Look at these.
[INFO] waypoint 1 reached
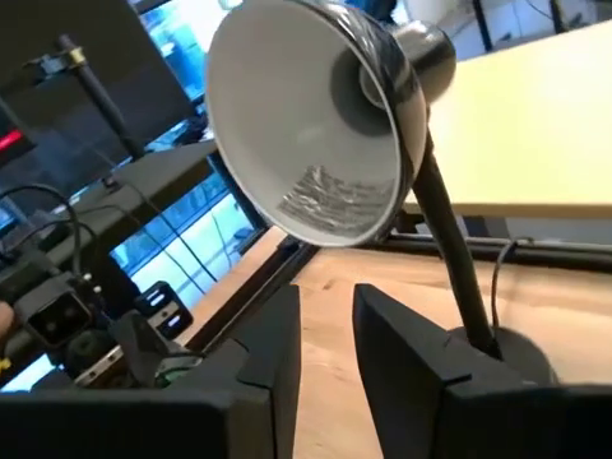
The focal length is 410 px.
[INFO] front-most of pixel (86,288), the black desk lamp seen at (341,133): black desk lamp seen at (341,133)
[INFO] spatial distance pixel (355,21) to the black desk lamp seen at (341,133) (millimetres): 80
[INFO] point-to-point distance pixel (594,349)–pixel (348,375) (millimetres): 240
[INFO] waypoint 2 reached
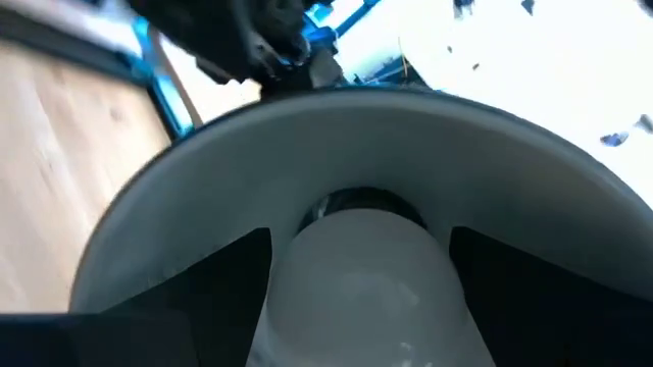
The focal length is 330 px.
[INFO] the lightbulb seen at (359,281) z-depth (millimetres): 92
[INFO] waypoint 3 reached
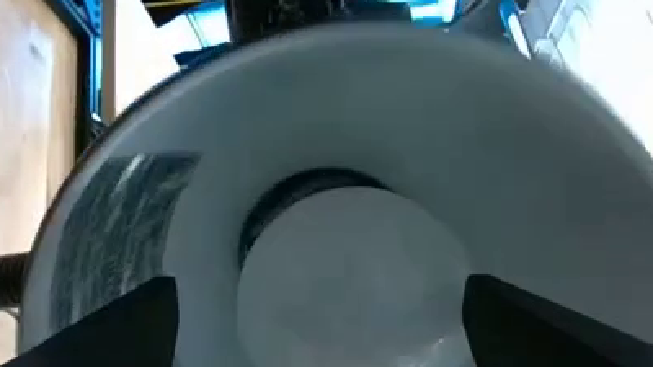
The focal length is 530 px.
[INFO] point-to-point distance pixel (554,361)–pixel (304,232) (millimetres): 86
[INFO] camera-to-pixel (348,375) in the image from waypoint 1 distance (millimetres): 477
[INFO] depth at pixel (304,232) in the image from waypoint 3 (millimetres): 154
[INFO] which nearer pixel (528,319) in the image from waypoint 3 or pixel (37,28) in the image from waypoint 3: pixel (528,319) in the image from waypoint 3
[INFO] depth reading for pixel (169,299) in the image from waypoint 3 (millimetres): 97
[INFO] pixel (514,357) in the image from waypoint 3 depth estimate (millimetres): 89
